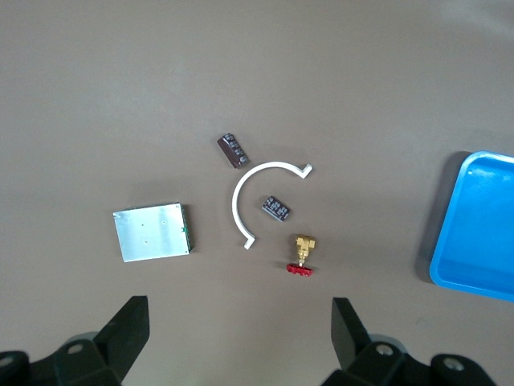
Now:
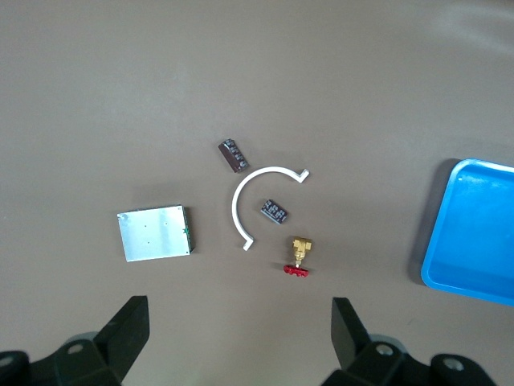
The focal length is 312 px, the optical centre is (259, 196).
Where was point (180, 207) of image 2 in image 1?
[178, 205]
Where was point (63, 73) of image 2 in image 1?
[54, 66]
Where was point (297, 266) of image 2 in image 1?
[300, 265]
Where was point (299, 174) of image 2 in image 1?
[301, 170]
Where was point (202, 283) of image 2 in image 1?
[203, 283]
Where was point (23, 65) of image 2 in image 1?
[12, 58]
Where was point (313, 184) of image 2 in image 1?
[317, 179]
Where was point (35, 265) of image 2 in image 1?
[30, 266]
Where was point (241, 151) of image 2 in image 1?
[241, 146]
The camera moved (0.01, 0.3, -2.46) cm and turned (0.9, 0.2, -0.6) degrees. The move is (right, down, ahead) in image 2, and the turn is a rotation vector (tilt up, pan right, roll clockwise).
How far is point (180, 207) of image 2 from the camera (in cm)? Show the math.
In image 1: (178, 205)
Lens distortion: small
Without the rotation = (178, 205) rotated by (-0.9, -0.2, 0.6) degrees = (177, 209)
Disparity in x = 177 - 180 = -3 px, too small to triangulate
Depth by eye ≈ 59.7 cm
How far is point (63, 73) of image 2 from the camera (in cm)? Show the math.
In image 1: (54, 66)
Lens distortion: small
Without the rotation = (54, 66) rotated by (-0.9, -0.2, 0.6) degrees = (55, 69)
Disparity in x = 55 - 63 = -8 px, too small to triangulate
Depth by eye ≈ 60.1 cm
